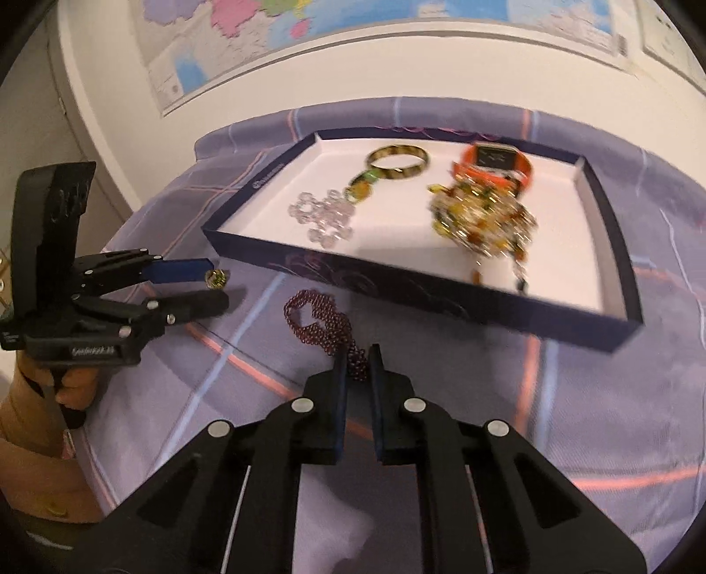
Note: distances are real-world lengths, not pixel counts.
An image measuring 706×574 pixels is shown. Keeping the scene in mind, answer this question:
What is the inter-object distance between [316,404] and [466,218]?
0.482 feet

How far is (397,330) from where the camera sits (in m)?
0.139

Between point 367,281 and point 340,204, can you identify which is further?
point 340,204

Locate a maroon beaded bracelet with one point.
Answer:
[318, 320]

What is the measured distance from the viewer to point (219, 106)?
42.1 cm

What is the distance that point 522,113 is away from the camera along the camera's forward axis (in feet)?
0.734

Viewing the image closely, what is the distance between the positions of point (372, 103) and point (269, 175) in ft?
0.605

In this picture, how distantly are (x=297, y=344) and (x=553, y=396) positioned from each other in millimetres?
138

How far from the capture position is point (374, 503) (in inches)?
3.40

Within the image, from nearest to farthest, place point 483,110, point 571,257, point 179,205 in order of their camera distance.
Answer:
1. point 571,257
2. point 483,110
3. point 179,205

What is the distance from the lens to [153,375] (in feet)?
0.485

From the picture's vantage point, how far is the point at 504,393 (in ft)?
0.344

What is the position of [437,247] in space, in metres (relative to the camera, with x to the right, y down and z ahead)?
(0.052, -0.024, 0.168)

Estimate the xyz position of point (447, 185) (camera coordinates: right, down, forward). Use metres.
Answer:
(0.078, -0.084, 0.210)

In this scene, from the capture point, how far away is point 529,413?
3.73 inches

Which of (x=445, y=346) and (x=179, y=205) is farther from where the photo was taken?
(x=179, y=205)

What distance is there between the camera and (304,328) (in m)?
0.149

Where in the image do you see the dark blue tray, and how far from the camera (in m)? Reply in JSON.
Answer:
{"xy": [397, 283], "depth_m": 0.134}

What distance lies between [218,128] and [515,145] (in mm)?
574
